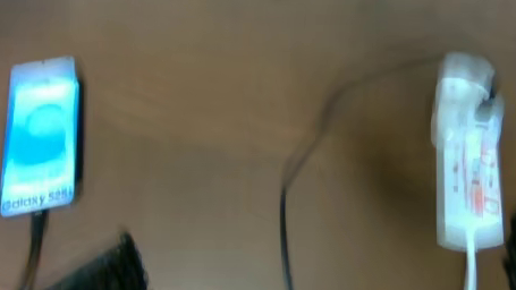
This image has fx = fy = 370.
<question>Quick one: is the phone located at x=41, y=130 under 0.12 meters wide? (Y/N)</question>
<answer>Y</answer>
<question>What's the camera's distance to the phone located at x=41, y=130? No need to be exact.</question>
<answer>0.39 meters</answer>
